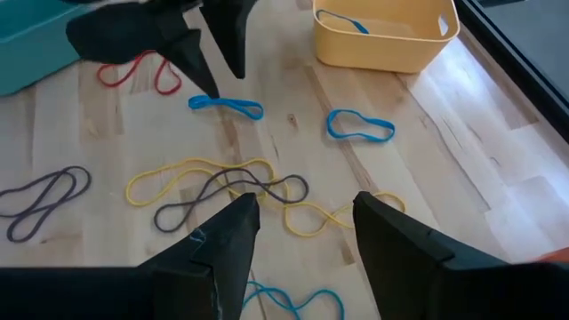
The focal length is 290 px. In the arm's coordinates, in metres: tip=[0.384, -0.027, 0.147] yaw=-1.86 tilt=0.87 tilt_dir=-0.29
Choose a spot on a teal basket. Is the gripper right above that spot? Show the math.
Teal basket: pixel (36, 49)
Where the gripper would land: (295, 267)
Error right in the picture ≈ -0.265 m
Error up in the picture ≈ 0.202 m
Picture right, in the arm's axes = (cos(yaw), sin(yaw)) = (cos(-1.86), sin(-1.86)) = (-0.285, -0.958)
Picture up, in the arm's axes = (-sin(yaw), cos(yaw)) = (0.958, -0.285)
Move = error right · picture right + error up · picture up = -0.265 · (-0.285, -0.958) + 0.202 · (0.958, -0.285) = (0.269, 0.196) m
New position = tip + move = (0.384, -0.027) + (0.269, 0.196) = (0.653, 0.169) m
Length of the move = √(0.269² + 0.196²) = 0.333 m
Lined up (within 0.02 m)? 0.333 ≥ 0.02, so no
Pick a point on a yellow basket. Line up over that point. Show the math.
Yellow basket: pixel (412, 26)
Where the gripper would land: (295, 267)
Error right in the picture ≈ 0.154 m
Error up in the picture ≈ 0.291 m
Picture right, in the arm's axes = (cos(yaw), sin(yaw)) = (cos(-1.86), sin(-1.86)) = (-0.285, -0.958)
Picture up, in the arm's axes = (-sin(yaw), cos(yaw)) = (0.958, -0.285)
Move = error right · picture right + error up · picture up = 0.154 · (-0.285, -0.958) + 0.291 · (0.958, -0.285) = (0.235, -0.230) m
New position = tip + move = (0.384, -0.027) + (0.235, -0.230) = (0.619, -0.257) m
Length of the move = √(0.235² + (-0.230)²) = 0.329 m
Lined up to begin with (within 0.02 m)? 0.329 ≥ 0.02, so no
